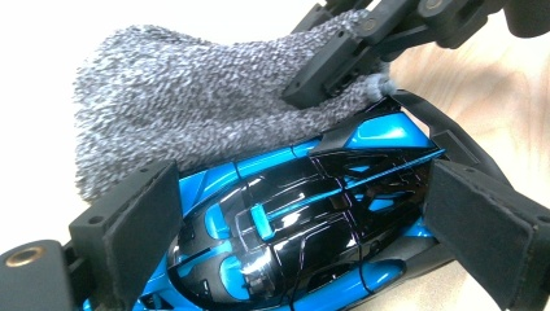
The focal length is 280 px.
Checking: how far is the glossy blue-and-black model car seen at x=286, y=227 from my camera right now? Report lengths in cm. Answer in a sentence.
I'd say 8.6 centimetres.

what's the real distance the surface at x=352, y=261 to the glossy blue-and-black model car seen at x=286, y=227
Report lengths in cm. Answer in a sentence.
It comes to 2.3 centimetres.

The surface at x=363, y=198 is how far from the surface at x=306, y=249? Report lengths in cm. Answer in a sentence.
I get 2.6 centimetres.

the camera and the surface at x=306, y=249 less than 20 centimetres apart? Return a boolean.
true

